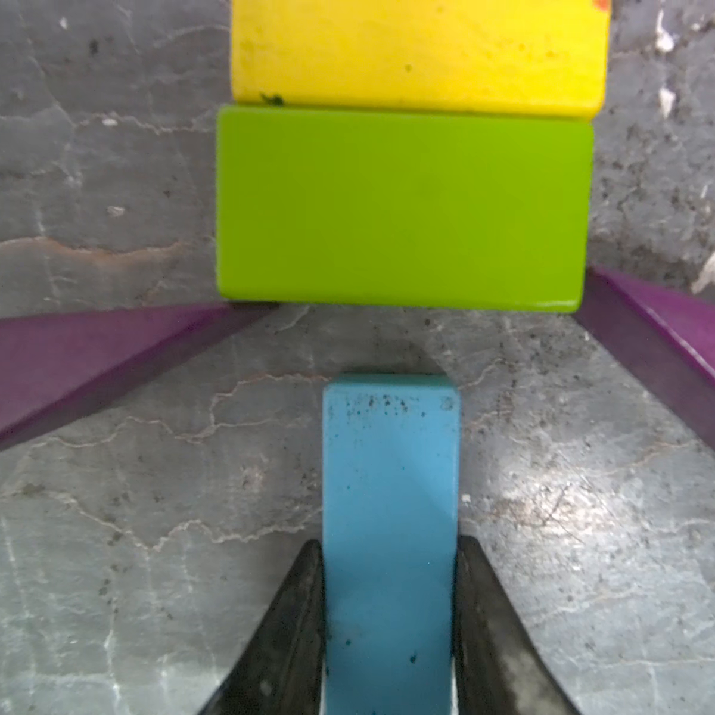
- Ignoring left-right and up-down, how far ahead of the fingers along the gripper's pointing direction is the yellow block at (x=448, y=55), in cm?
- about 1.2 centimeters
- Work out where to send the fingers, relative to themselves, to reach the green block at (x=373, y=207). Answer in cm.
- 0.3 centimeters to the left / 7.7 centimeters up / 0.4 centimeters forward
- Tell me the up/down offset of the yellow block at (x=448, y=55) relative to the end effector's line of sight in the wrist image. Answer in cm.
- 9.7 centimeters up
